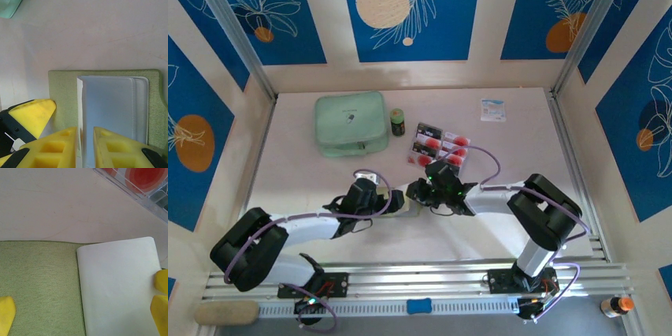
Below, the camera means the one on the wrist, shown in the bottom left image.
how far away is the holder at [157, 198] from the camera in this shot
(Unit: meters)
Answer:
Its depth is about 0.21 m.
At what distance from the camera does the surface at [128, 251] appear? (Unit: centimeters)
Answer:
12 cm or so.
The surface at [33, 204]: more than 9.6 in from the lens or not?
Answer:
No
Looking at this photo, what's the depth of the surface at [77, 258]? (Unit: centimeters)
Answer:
About 13 cm from the camera.
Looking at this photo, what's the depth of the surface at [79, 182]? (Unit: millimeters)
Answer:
Looks like 153 mm.
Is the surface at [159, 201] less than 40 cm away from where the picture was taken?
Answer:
Yes
